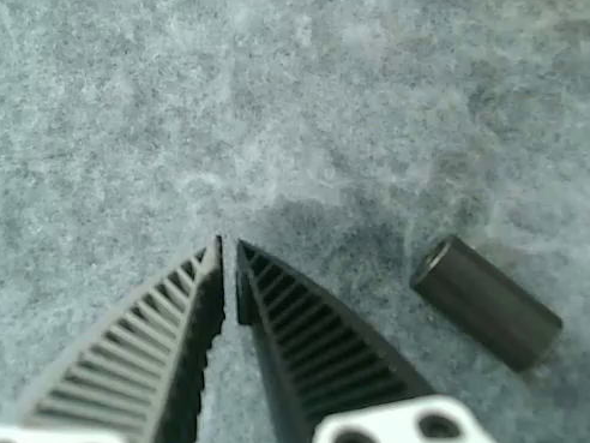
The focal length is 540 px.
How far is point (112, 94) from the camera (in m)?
0.152
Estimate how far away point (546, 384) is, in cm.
13.1
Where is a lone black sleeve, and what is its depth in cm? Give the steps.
Pixel: (485, 301)
Opposite edges: (465, 332), (508, 277)
Apparent span = sqrt((508 - 465)^2 + (332 - 277)^2) = 70 px
True span ≈ 1.6 cm
Depth = focal length * true span / apparent span = 540 * 1.6 / 70 = 12.3 cm
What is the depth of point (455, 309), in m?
0.127
